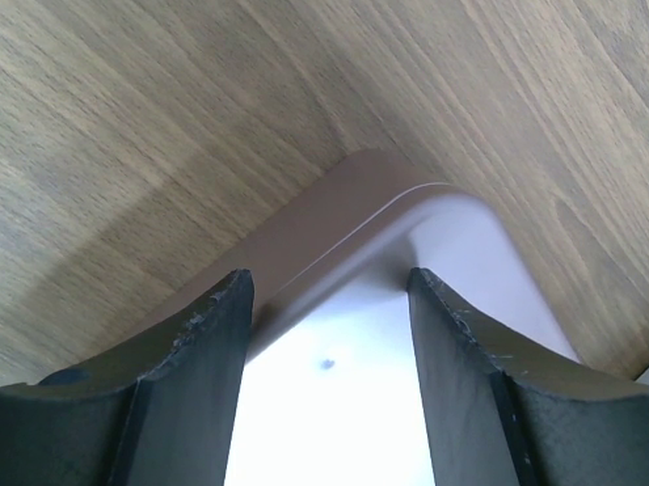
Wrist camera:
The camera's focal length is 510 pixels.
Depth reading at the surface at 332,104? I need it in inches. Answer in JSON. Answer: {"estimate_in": 7.6}
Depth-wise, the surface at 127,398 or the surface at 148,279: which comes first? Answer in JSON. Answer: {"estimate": "surface at 127,398"}
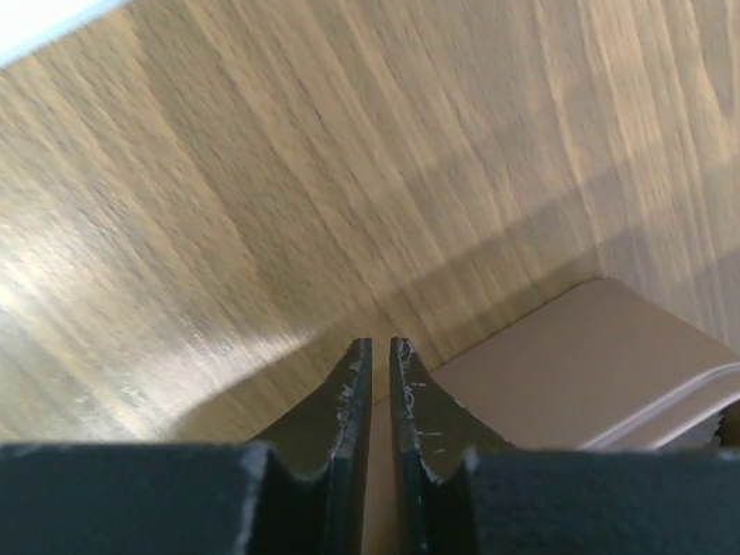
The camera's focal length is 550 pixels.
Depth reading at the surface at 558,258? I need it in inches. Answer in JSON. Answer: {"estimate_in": 6.7}
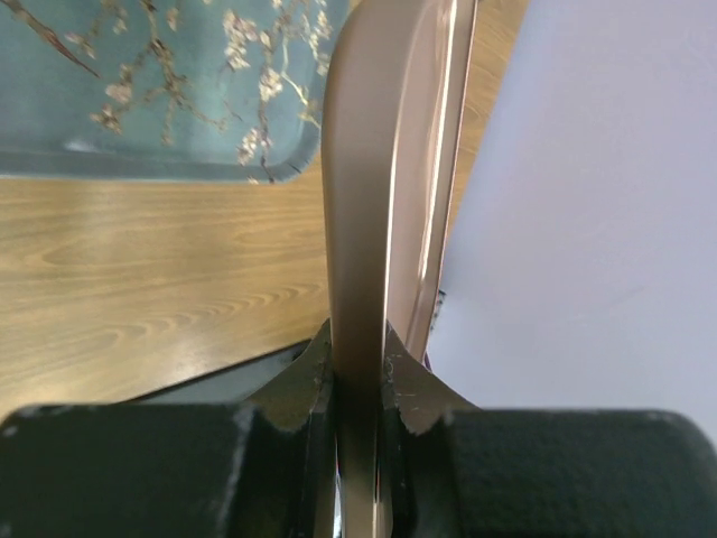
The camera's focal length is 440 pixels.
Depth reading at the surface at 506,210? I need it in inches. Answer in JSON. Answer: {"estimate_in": 30.3}
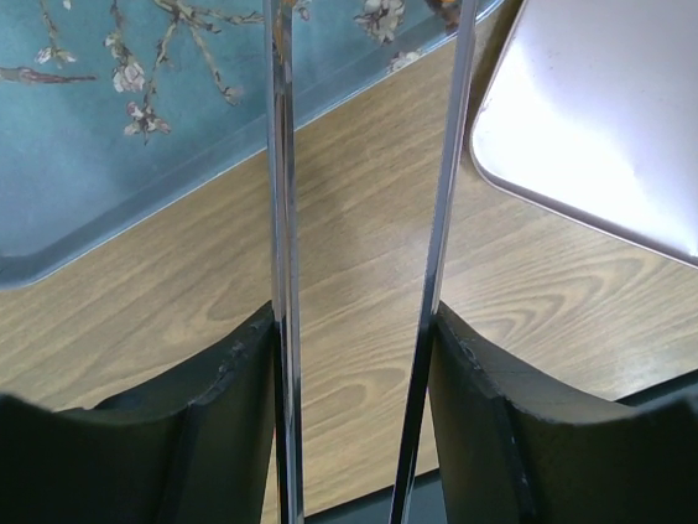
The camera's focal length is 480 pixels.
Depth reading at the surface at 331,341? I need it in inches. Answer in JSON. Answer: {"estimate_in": 9.9}
